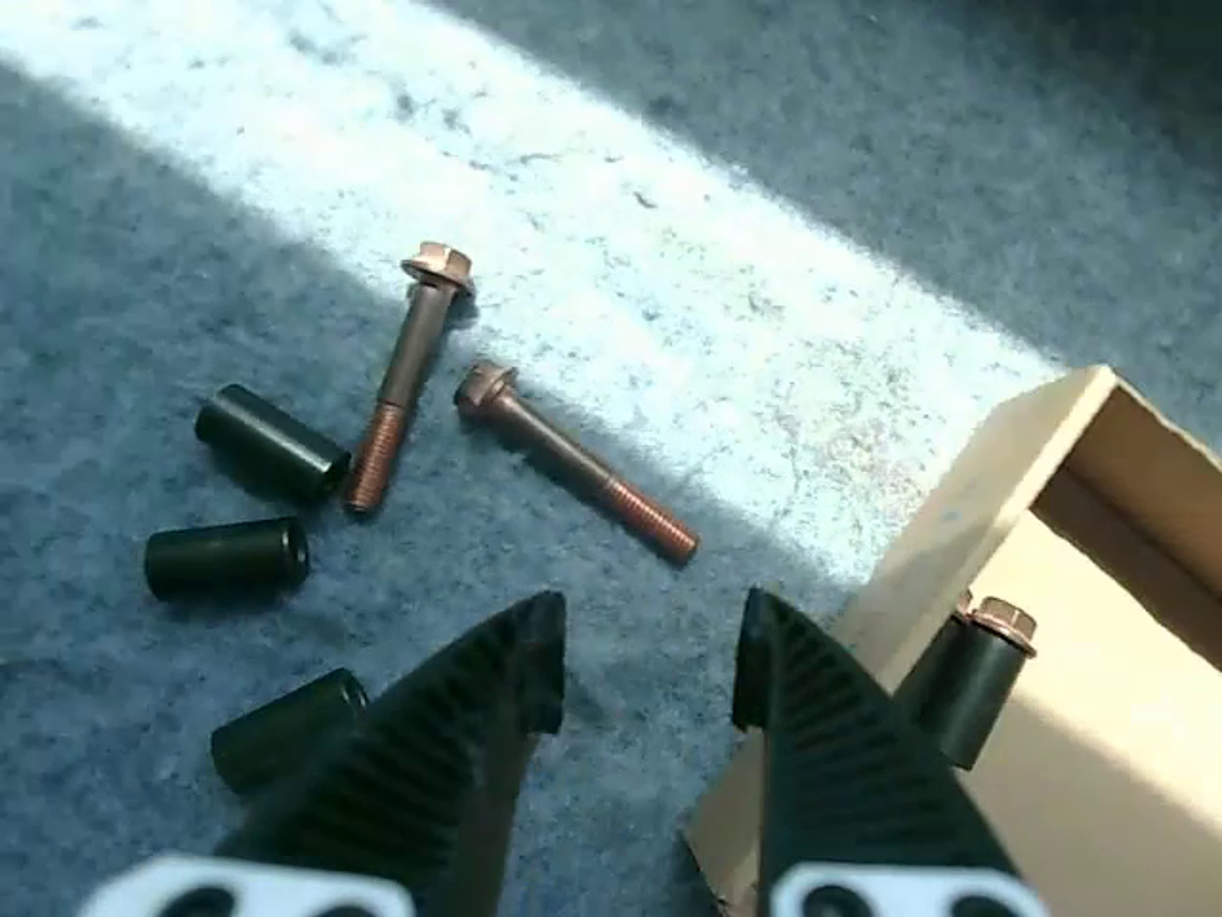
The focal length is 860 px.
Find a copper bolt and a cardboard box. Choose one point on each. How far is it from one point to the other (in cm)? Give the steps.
Copper bolt: at (995, 616), depth ~ 22.8 cm
Cardboard box: at (1075, 511), depth ~ 25.2 cm
Offset in the image plane ~ 4.3 cm
Depth offset = 25.2 - 22.8 = 2.4 cm
Distance = sqrt(offset in the image plane**2 + depth offset**2) = sqrt(4.3**2 + 2.4**2) = 4.9 cm
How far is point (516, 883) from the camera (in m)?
0.222
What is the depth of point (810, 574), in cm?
24.2
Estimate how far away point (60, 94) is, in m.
0.235
